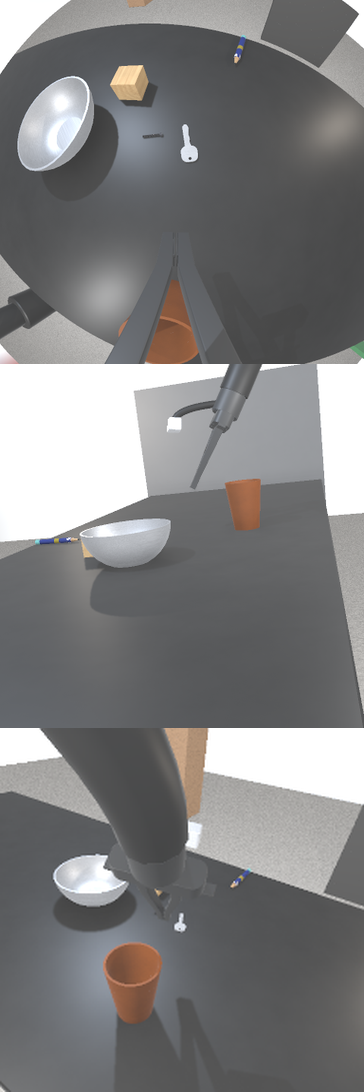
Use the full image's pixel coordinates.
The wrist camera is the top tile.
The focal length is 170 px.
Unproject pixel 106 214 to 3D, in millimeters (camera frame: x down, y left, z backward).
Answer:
(43, 100, -204)

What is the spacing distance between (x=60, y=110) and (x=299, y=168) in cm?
39.4

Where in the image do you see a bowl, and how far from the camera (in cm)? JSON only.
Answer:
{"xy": [56, 124], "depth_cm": 22.2}

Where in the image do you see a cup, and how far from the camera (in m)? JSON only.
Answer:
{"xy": [170, 334], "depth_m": 0.131}

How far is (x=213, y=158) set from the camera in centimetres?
20.9

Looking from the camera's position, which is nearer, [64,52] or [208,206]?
[208,206]

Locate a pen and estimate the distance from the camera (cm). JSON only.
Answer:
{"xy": [239, 49], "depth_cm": 22.6}

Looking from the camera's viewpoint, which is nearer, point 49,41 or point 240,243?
point 240,243

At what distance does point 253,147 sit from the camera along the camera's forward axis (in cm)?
20.9

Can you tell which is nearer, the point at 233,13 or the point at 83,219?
the point at 83,219

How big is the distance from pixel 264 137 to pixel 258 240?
5.50 inches

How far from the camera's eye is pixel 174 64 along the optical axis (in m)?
0.23

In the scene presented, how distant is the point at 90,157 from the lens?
0.22 metres

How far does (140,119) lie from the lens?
22.1cm

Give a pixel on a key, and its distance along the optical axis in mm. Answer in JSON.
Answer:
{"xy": [188, 148], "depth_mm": 209}

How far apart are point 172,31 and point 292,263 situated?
0.47m

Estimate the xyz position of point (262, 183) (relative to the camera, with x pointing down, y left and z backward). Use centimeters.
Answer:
(0.1, -10.6, -20.2)

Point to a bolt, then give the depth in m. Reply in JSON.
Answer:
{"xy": [152, 135], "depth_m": 0.213}

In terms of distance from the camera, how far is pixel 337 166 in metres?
0.20

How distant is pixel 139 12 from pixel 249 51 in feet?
7.44

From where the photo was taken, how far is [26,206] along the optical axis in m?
0.21

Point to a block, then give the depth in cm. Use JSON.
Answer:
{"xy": [130, 83], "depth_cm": 18.8}

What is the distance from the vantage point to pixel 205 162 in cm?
20.8
